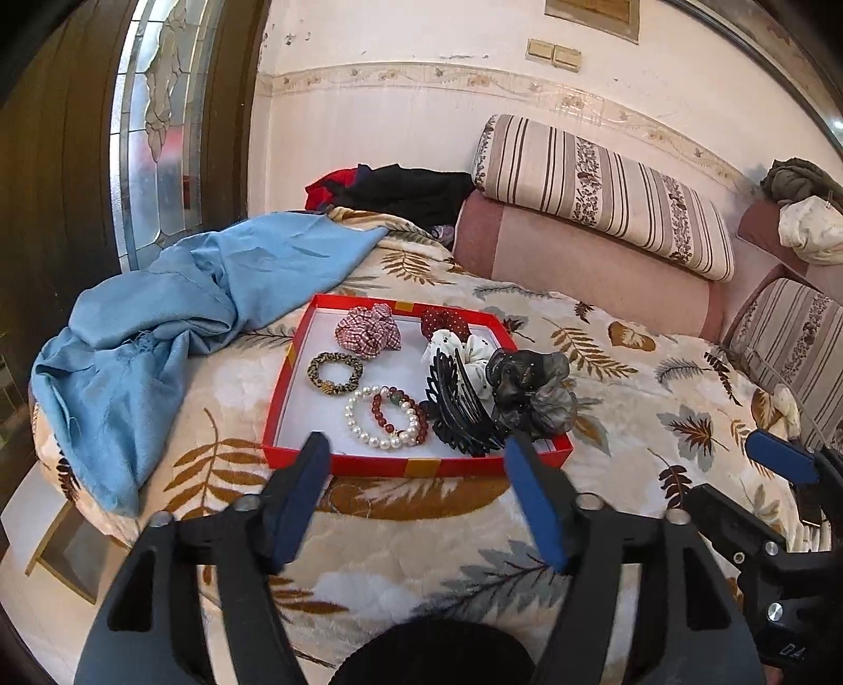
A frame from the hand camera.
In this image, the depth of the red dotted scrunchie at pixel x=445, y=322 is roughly 392mm.
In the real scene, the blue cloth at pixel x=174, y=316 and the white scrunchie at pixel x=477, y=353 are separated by 345mm, point to point.
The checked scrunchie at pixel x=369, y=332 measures 72mm across.
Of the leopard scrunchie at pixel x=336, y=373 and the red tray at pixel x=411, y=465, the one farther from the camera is the leopard scrunchie.
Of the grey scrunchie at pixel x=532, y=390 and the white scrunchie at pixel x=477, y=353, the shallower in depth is the grey scrunchie.
